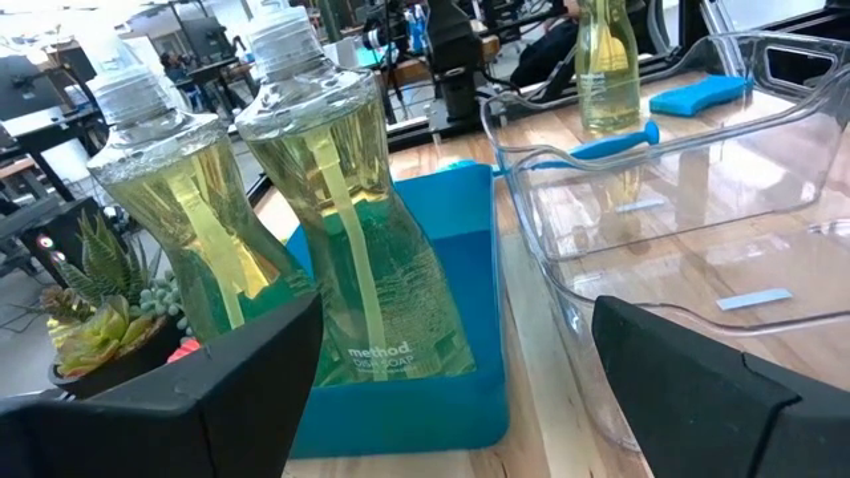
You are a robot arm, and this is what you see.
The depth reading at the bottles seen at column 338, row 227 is 19.5 centimeters.
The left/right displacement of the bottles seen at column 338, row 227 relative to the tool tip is 5.1 centimeters left.
